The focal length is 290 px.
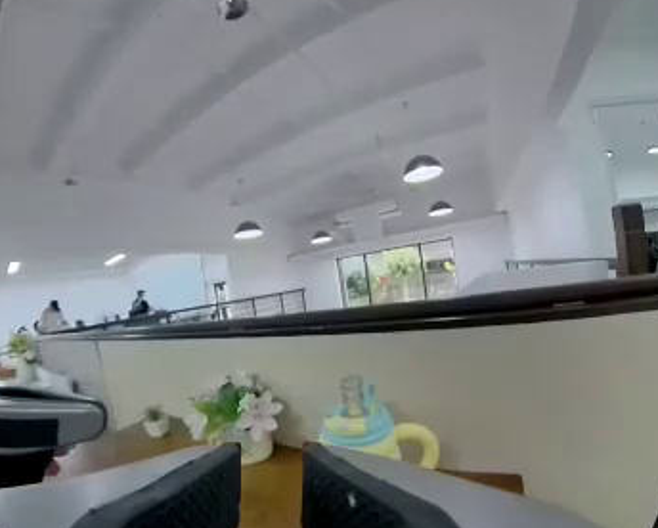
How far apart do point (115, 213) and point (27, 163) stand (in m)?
1.588

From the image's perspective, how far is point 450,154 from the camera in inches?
196.99

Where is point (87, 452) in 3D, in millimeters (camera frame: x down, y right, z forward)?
(484, -616, 486)

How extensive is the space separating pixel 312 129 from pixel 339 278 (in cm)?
300.4

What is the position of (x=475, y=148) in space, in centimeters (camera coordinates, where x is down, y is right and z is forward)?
(-199.6, 253.1, 479.0)

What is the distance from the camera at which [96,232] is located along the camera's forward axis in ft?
12.253

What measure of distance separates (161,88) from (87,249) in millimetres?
2791

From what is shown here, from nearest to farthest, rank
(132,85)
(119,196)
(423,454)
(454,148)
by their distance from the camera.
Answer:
(423,454) → (132,85) → (119,196) → (454,148)

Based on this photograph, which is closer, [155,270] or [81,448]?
[81,448]

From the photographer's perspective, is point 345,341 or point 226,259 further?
point 226,259

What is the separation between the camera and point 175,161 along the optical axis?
13.558ft

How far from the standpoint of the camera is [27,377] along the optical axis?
1153mm

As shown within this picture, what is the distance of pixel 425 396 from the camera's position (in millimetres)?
448

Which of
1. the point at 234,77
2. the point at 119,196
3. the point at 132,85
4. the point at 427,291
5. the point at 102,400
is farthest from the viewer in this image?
the point at 427,291

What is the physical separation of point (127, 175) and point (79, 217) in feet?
3.420

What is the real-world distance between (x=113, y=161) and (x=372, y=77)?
3.786 m

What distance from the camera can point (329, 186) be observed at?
5.895m

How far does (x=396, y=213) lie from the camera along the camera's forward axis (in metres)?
6.047

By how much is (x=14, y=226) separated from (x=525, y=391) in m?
5.288

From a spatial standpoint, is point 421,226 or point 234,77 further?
point 421,226

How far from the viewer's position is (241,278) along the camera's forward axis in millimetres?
5645

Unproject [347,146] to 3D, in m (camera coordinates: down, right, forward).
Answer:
(-1.941, 0.332, 4.753)

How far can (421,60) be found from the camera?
315.5cm
